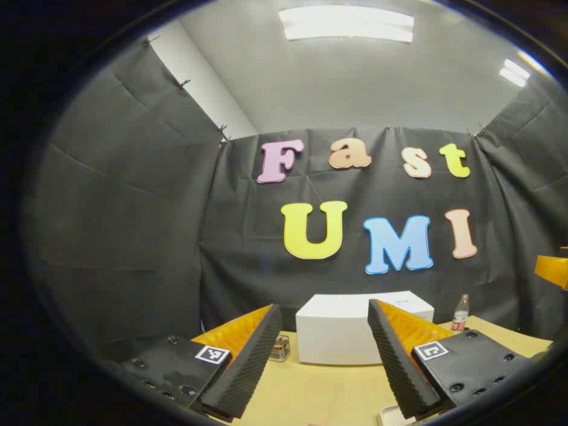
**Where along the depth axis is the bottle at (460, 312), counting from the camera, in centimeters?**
43 cm or so.

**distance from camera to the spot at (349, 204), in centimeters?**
It's 99 cm away.

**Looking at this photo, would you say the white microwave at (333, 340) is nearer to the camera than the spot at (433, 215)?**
Yes

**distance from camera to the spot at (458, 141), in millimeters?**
It's roughly 919 mm from the lens.

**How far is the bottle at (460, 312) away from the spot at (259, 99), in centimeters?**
Straight line: 319 cm.

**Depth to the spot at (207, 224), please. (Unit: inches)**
44 in or so.

